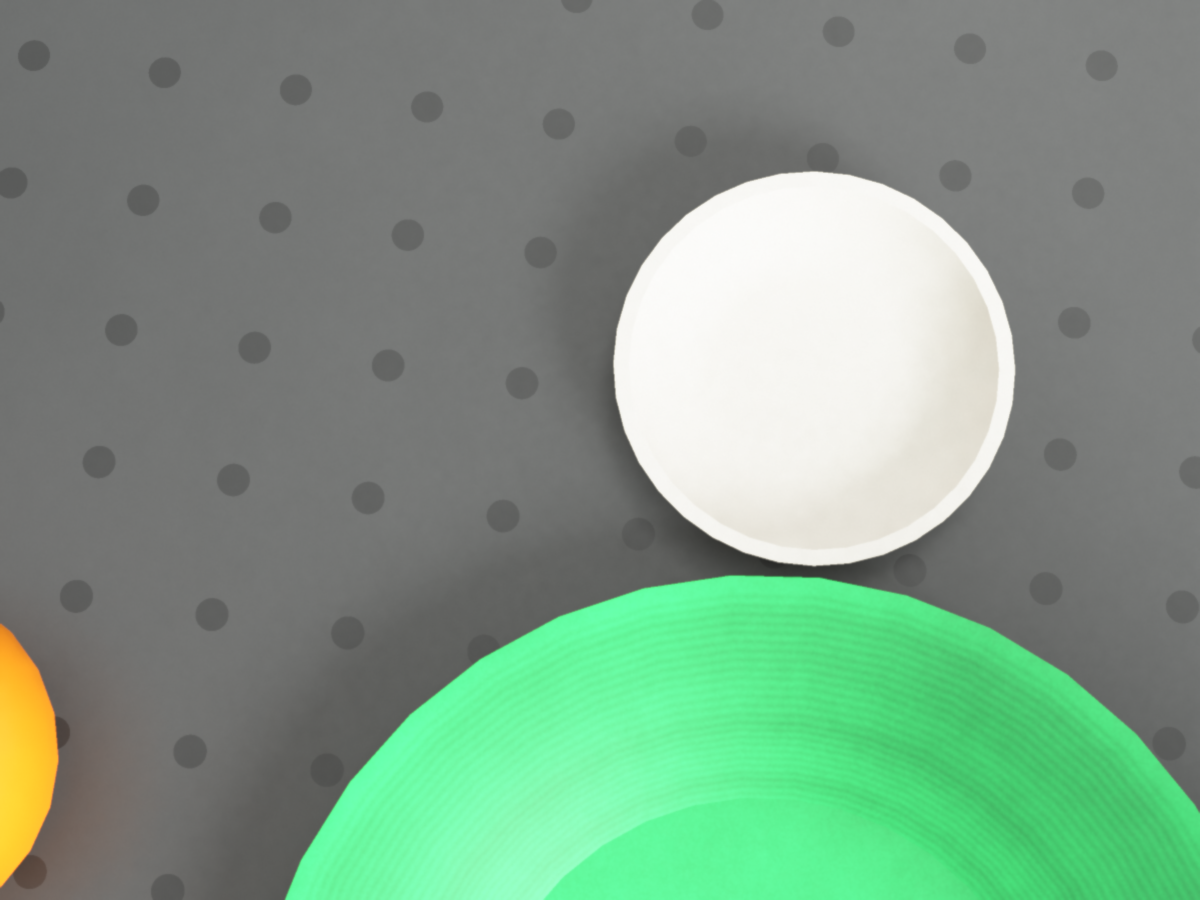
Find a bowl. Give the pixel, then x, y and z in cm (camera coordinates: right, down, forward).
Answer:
[814,368], at (4.3, -1.6, 50.9)

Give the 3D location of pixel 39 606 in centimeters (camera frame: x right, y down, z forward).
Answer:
(-11.2, 3.1, 50.5)

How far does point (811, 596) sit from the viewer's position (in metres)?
0.488

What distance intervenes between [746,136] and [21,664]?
0.594 ft

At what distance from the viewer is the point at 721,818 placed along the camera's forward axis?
49.4cm

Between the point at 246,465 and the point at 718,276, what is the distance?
0.338 ft

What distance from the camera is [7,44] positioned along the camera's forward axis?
0.524m

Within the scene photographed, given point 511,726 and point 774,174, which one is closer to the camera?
point 511,726

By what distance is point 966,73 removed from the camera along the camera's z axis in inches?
20.59

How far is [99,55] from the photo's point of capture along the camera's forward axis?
0.523 meters

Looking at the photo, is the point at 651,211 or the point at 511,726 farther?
the point at 651,211

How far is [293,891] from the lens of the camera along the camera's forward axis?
47.8cm

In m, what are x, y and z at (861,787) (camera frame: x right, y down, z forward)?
(0.051, 0.066, 0.493)

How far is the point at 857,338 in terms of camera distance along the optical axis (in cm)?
51.0

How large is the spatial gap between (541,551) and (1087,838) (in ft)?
0.397

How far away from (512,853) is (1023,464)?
0.129 meters

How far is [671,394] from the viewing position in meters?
0.505
